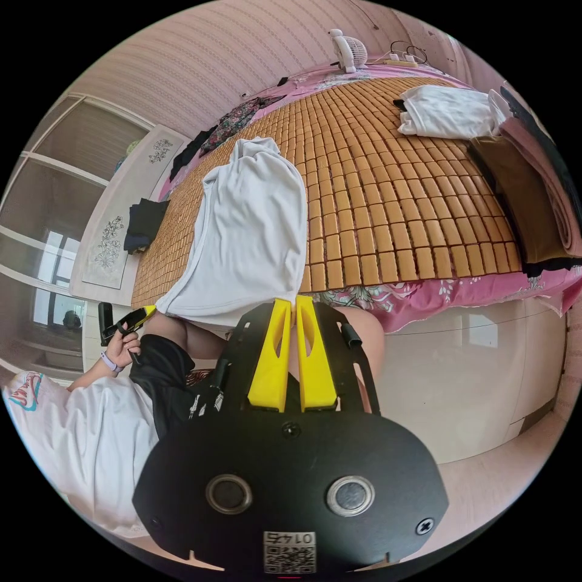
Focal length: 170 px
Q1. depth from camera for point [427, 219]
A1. 16.2 cm

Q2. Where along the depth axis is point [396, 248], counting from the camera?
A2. 17.9 cm

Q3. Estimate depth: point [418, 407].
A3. 45.3 cm

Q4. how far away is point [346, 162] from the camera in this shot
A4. 23.3 cm

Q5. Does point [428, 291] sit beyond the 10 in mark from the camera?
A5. no

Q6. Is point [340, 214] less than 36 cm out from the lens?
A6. yes

